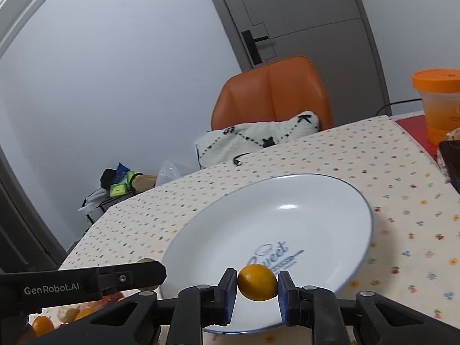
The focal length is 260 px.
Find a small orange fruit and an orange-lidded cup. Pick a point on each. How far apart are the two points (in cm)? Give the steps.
Small orange fruit: at (256, 281), depth ≈ 12.9 cm
Orange-lidded cup: at (445, 89), depth ≈ 25.6 cm
Difference in the image plane ≈ 31.6 cm
Depth difference = 25.6 - 12.9 = 12.7 cm
Straight-line distance = √(difference in the image plane² + depth difference²) = √(31.6² + 12.7²) = 34.1 cm
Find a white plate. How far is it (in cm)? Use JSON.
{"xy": [307, 225], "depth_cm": 27.2}
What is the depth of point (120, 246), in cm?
41.8
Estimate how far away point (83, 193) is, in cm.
206.9
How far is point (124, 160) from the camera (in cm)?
188.3
